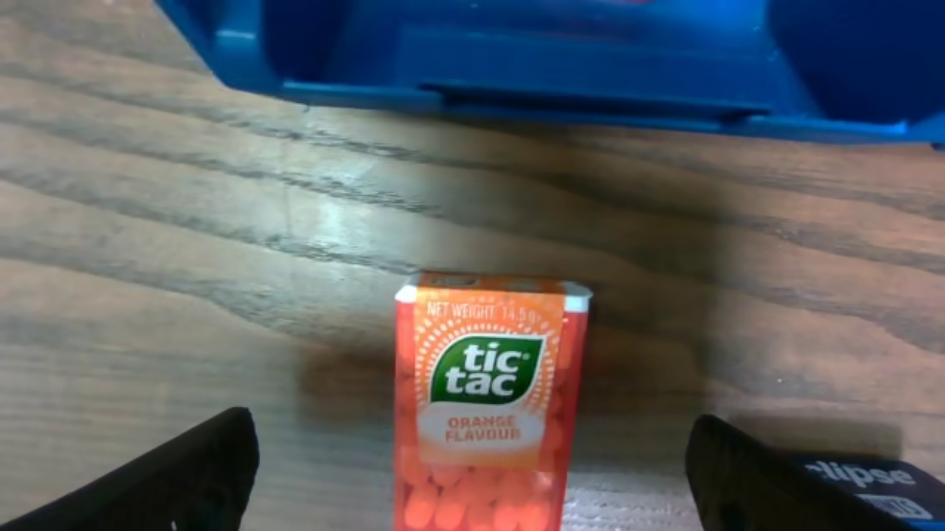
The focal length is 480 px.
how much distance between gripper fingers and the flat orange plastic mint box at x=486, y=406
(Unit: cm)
approx. 0.9 cm
